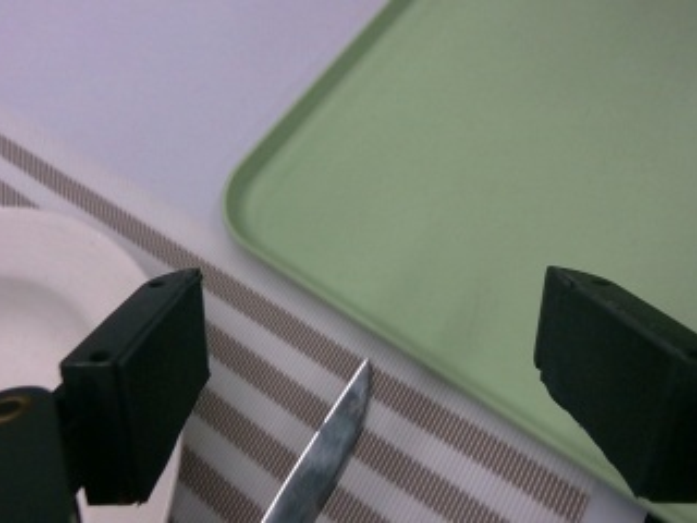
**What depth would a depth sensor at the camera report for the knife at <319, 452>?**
18.3 cm

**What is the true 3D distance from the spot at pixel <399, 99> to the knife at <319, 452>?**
18.5 cm

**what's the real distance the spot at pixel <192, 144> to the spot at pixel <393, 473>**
20.4 cm

